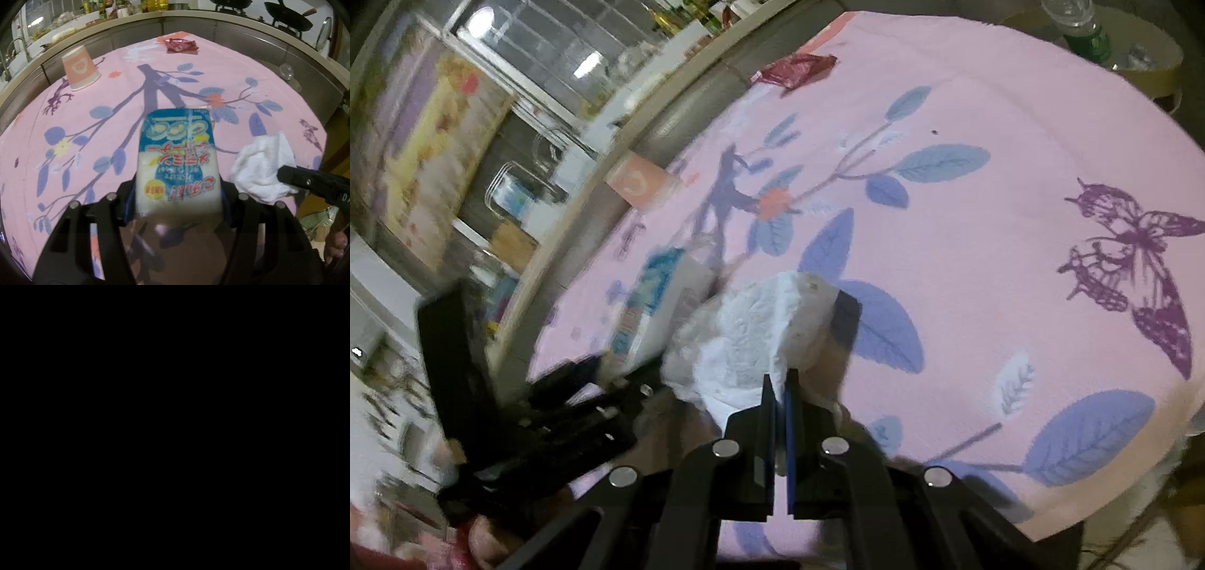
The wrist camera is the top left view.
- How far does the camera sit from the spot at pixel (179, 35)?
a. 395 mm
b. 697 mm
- a
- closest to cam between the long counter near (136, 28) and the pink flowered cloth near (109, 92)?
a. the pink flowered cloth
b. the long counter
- a
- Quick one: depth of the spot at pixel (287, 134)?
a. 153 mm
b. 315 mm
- a
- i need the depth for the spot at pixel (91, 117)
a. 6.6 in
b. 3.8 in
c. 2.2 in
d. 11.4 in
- a
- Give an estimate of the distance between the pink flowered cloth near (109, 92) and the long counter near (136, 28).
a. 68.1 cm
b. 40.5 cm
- a
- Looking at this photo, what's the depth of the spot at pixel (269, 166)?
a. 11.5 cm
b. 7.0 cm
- a
